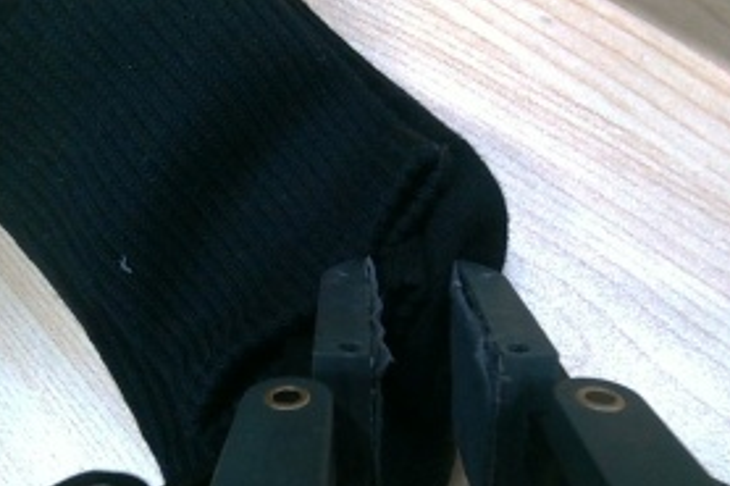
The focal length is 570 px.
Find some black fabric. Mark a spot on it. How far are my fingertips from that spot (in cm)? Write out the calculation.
Where the fingertips would meet: pixel (403, 303), depth ≈ 11.2 cm
Black fabric: pixel (129, 93), depth ≈ 11.2 cm
Forward = object depth − fingertip depth = 11.2 − 11.2 = 0.0 cm
Right of the fingertips ≈ -5.4 cm
Down from the fingertips ≈ -4.1 cm
Straight-line distance = √(forward² + right² + down²) = √(0.0² + (-5.4)² + (-4.1)²) = 6.8 cm
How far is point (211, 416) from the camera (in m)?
0.102
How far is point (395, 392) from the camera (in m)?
0.094
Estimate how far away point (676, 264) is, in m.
0.117
